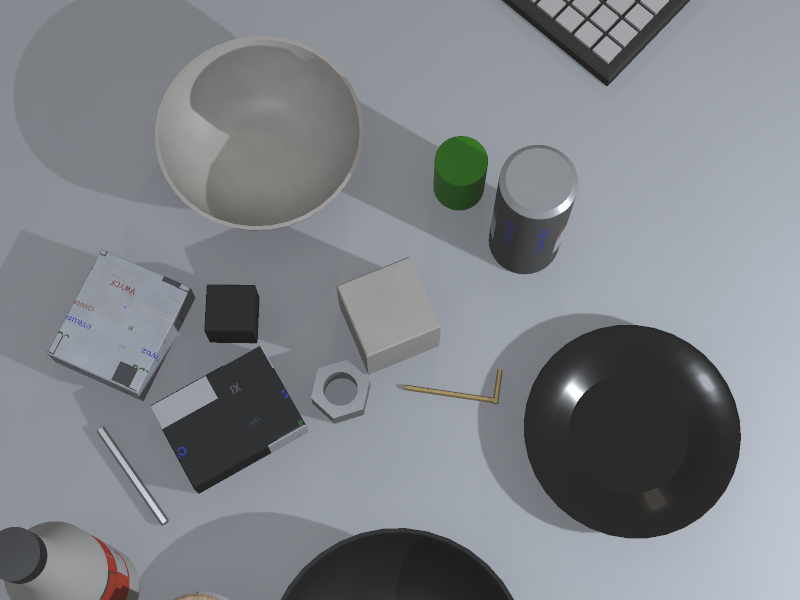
### Tell me how far into the scene the box seen at (122, 325) sits, measured from the camera. Give it in inches. Round it.
41 inches

### Let me know whether the block seen at (389, 315) is farther from the camera than 30 inches. Return a boolean.
true

### Please tell me the depth of the cylinder seen at (460, 172) as seen from the camera. Give it in inches. Round it.
42 inches

### Estimate the distance between the camera and the spot at (586, 183). Give it in inches. Round it.
44 inches

